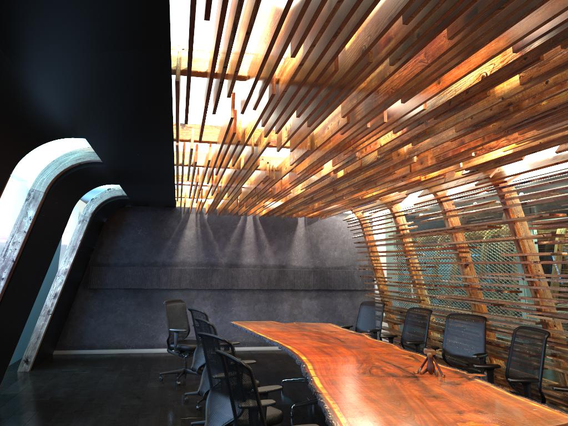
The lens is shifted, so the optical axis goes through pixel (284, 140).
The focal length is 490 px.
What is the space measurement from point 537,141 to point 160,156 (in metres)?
3.96

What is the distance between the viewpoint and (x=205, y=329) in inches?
214

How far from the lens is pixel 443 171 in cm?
579

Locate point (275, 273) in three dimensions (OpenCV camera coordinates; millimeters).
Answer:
(-185, 3063, 11189)

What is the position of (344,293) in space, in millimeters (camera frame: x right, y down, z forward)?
(1426, 3596, 11425)

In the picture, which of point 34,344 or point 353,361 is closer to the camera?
point 353,361

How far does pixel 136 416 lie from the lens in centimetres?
596

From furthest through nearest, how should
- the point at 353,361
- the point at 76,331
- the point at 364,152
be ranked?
the point at 76,331, the point at 353,361, the point at 364,152

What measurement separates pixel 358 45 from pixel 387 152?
7.91 ft

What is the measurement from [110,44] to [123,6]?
48cm

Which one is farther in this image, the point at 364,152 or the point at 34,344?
the point at 34,344

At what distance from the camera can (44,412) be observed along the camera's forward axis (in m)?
6.03

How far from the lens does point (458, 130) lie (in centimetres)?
401

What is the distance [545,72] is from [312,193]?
201 inches

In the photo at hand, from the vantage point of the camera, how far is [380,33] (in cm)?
236

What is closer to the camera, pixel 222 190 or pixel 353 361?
pixel 353 361

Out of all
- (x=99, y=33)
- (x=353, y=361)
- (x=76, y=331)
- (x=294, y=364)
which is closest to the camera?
(x=99, y=33)

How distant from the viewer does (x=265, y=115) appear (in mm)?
3820

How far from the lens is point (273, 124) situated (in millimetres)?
3880

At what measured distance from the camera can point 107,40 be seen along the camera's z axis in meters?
2.79

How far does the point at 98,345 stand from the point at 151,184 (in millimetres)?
4596

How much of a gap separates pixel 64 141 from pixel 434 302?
23.9 feet

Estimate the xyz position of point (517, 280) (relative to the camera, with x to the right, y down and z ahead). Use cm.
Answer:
(344, 208, 718)
